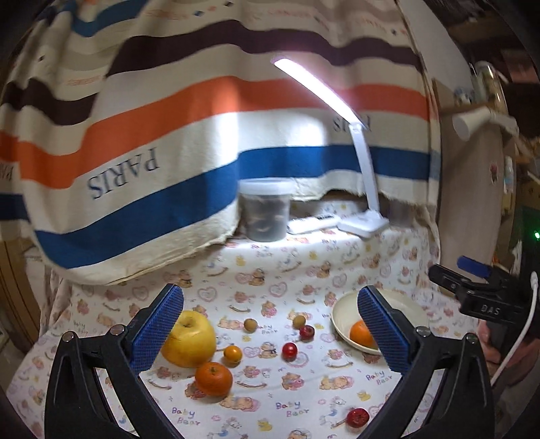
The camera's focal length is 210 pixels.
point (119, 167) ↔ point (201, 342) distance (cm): 28
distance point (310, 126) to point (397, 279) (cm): 41
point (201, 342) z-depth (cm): 24
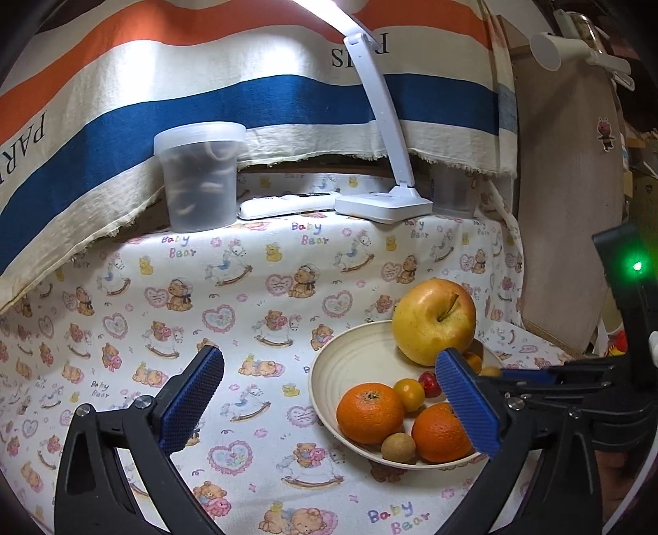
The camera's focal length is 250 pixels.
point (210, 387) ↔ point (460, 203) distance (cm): 38
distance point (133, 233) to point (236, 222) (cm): 13
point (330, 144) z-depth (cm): 34
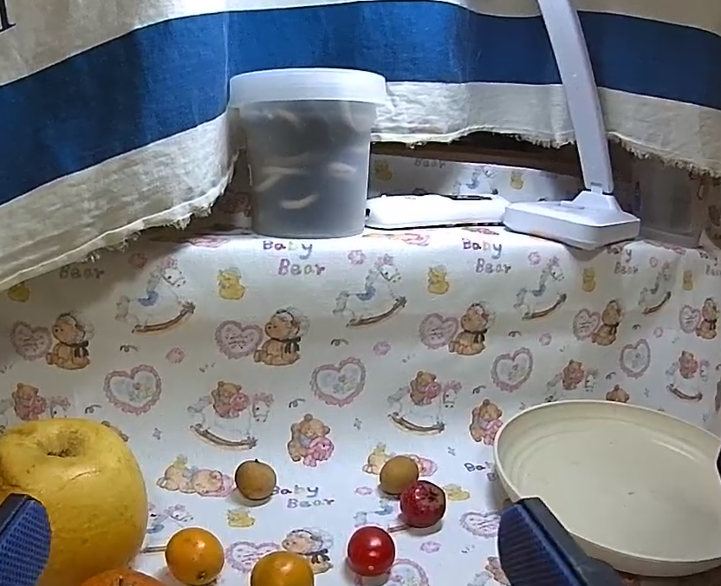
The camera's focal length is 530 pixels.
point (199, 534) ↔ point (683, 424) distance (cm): 36
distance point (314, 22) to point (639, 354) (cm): 38
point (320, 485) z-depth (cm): 32
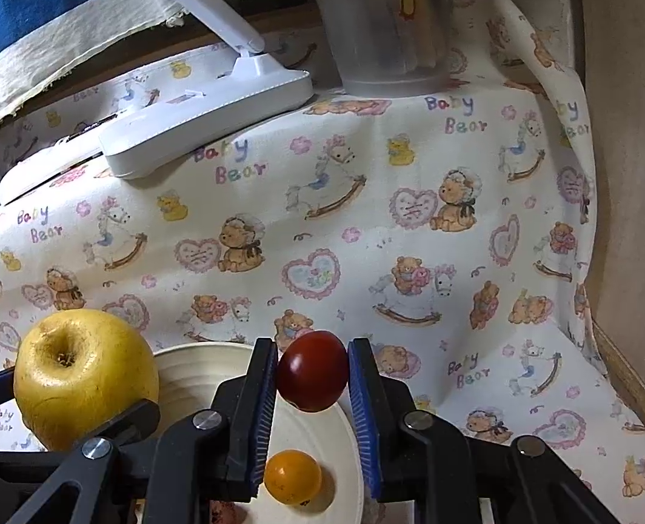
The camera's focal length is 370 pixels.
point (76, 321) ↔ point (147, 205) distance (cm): 8
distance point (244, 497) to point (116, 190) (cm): 18
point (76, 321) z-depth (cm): 16
